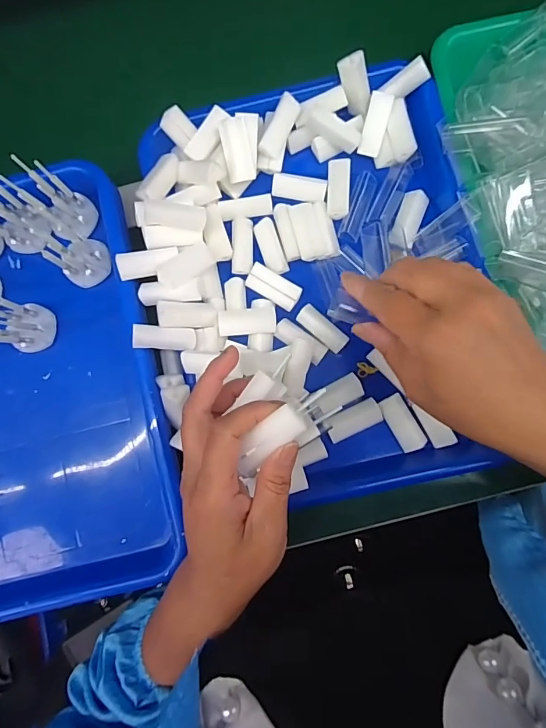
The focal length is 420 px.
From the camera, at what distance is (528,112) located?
1.085 feet

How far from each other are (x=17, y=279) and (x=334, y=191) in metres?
0.277

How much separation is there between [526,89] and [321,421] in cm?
30.7

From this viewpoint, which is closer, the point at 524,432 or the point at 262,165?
the point at 524,432

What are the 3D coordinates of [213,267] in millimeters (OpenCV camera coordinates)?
(-50, -81, 358)

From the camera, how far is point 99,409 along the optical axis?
0.351m

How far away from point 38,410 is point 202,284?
0.172 metres

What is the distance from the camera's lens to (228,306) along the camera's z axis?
359 mm

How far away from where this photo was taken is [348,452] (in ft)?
1.125

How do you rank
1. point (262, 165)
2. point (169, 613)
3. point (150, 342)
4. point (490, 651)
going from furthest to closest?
point (262, 165) → point (150, 342) → point (169, 613) → point (490, 651)

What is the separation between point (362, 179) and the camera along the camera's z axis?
0.357 m

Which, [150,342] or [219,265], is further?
[219,265]

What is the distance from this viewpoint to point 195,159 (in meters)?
0.347

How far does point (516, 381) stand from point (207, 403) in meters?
0.166

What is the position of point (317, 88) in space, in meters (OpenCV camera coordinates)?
(0.036, -0.225, 0.347)

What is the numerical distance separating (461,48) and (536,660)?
419 mm

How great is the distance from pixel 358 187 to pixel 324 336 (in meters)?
0.131

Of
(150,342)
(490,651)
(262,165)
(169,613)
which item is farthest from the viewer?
(262,165)

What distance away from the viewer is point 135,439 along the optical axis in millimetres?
345

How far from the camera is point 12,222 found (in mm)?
330

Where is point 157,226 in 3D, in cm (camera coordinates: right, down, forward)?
(-8.9, -10.6, 32.6)

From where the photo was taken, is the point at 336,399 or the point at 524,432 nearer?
the point at 524,432

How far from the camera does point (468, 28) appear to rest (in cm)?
34.6
